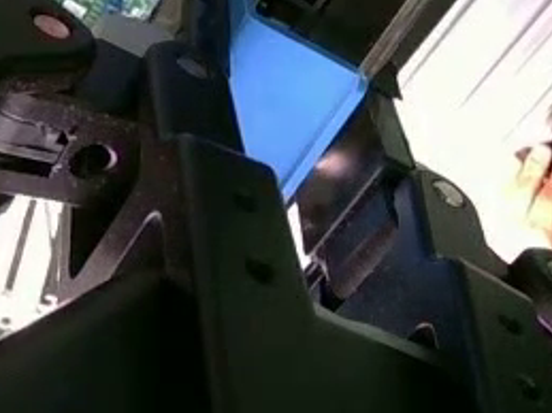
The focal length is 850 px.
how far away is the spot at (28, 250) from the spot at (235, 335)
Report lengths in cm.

41.8 centimetres

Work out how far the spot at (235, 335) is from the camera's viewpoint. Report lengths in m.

0.076 metres

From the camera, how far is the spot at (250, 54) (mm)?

145 millimetres

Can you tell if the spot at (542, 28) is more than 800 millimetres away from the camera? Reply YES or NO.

NO

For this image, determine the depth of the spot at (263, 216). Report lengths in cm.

9.2 centimetres

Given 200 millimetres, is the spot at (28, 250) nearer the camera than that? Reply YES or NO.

NO

